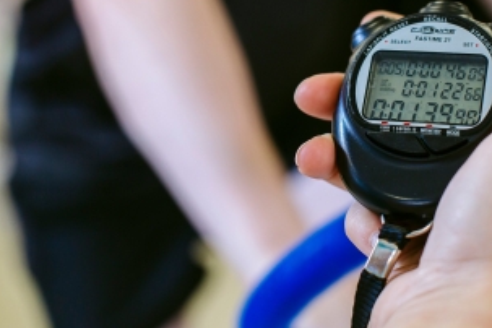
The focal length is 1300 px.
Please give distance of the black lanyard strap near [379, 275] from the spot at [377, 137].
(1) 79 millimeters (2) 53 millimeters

(2)

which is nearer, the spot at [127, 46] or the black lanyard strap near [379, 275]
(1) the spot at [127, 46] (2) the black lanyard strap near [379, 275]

(2)

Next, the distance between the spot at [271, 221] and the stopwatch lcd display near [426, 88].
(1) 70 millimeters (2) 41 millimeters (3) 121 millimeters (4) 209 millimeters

(3)

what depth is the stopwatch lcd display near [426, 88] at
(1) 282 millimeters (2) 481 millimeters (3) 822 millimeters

(2)

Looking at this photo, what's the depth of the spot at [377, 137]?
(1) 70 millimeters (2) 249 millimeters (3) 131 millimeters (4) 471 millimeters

(4)

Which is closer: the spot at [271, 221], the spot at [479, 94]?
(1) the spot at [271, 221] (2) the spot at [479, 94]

(2)

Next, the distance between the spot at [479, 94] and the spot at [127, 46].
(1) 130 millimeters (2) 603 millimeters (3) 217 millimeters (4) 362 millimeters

(3)

